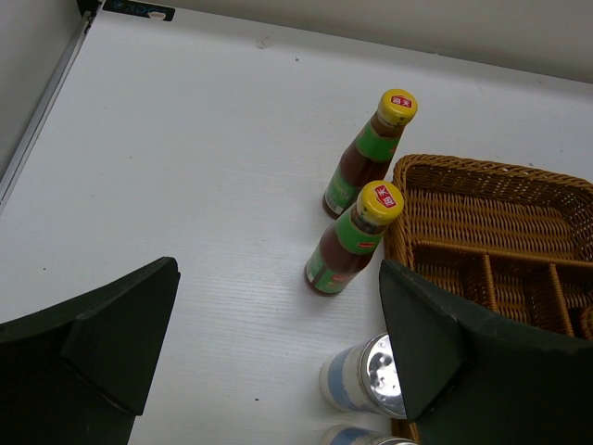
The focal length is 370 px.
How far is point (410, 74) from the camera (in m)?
0.612
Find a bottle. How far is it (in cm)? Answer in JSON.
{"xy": [365, 161], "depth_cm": 36.8}
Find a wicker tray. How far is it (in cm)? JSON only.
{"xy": [498, 234], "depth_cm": 48.9}
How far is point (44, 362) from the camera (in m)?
0.072
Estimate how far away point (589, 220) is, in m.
0.481
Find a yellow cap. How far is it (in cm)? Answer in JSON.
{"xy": [398, 106], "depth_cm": 31.2}
